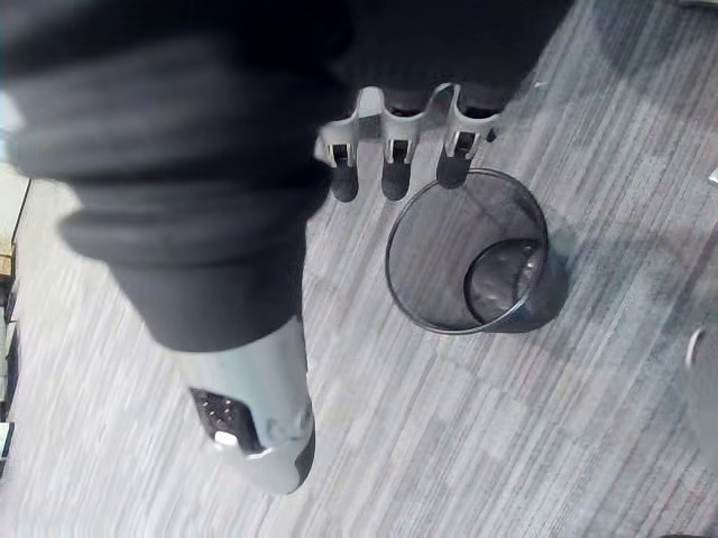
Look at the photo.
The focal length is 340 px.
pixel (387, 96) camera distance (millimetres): 129
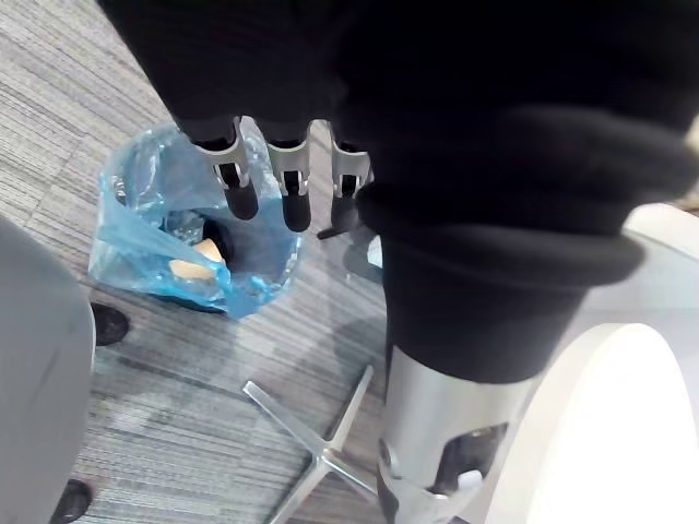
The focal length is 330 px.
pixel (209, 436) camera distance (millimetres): 622
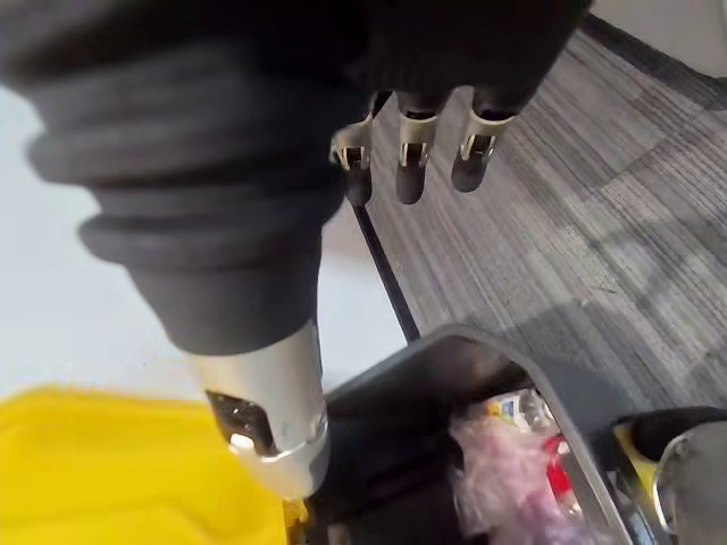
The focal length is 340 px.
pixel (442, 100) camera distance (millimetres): 128
